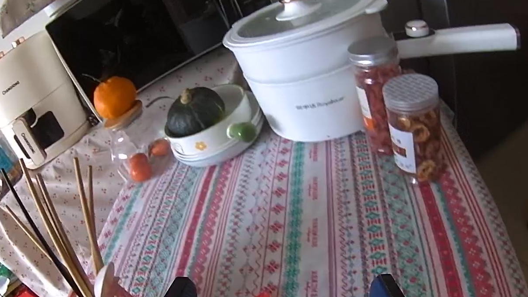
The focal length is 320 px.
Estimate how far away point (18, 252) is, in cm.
64.8
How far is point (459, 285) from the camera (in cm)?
26.0
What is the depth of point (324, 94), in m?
0.406
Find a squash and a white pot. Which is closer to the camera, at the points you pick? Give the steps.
Squash: pixel (204, 121), depth ≈ 49.6 cm
White pot: pixel (310, 68), depth ≈ 38.2 cm
Comparison: 38.2 < 49.6
Closer: white pot
